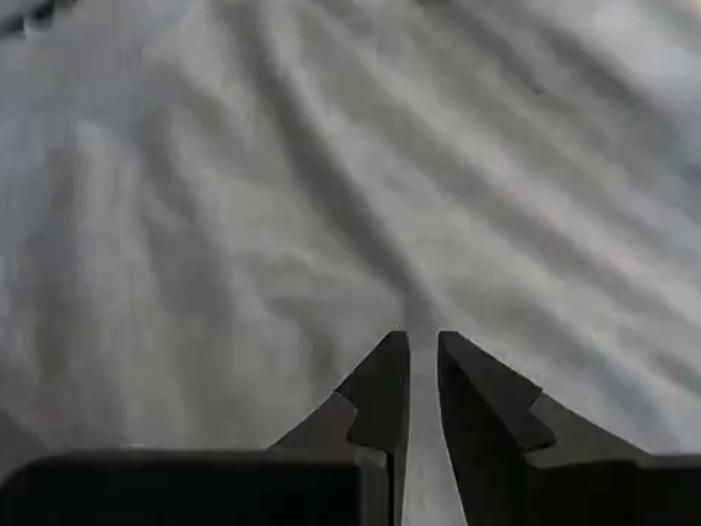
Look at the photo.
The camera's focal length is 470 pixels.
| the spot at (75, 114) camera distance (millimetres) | 146 |
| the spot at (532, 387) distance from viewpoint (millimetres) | 74 |
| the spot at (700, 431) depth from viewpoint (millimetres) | 155 |
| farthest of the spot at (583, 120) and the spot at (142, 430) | spot at (583, 120) |
